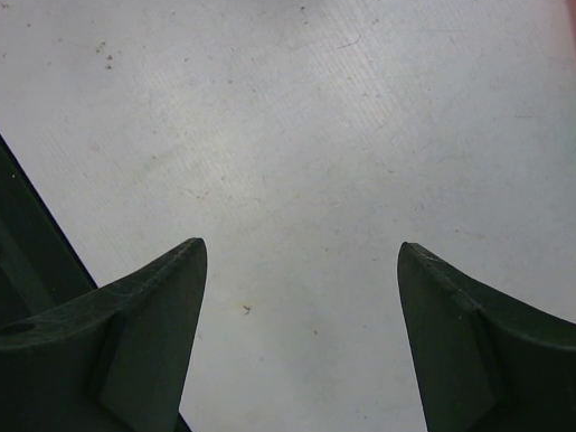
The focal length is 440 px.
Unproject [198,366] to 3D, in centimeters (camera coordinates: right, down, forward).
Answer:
(-7.8, 13.2, 39.5)

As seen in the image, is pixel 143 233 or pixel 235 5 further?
pixel 143 233

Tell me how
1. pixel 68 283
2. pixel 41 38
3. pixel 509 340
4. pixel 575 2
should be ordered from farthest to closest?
pixel 68 283
pixel 41 38
pixel 575 2
pixel 509 340

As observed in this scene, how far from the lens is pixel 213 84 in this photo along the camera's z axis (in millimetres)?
351

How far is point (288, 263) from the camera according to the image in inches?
14.50

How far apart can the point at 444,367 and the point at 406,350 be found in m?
0.285

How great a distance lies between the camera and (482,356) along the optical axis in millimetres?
79

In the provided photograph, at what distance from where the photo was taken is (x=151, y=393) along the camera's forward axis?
0.339ft

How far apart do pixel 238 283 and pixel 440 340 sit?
0.285 m

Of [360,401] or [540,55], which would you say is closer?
[540,55]

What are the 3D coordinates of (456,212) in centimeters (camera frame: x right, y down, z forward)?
(13.4, -0.3, 34.3)

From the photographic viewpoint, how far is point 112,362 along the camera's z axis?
8.2cm

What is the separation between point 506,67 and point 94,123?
33.2 cm

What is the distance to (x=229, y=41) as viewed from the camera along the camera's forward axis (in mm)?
344

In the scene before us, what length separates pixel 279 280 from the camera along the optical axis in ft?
1.220

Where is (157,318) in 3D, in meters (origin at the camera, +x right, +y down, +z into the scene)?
(-0.030, 0.024, 0.105)

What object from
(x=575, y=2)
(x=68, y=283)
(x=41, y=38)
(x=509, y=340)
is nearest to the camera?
(x=509, y=340)

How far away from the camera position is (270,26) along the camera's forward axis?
337mm

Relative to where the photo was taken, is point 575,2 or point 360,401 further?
point 360,401

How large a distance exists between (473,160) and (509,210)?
49mm

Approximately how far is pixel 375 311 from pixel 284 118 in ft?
0.573

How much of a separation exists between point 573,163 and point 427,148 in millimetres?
111

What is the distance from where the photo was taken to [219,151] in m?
0.360
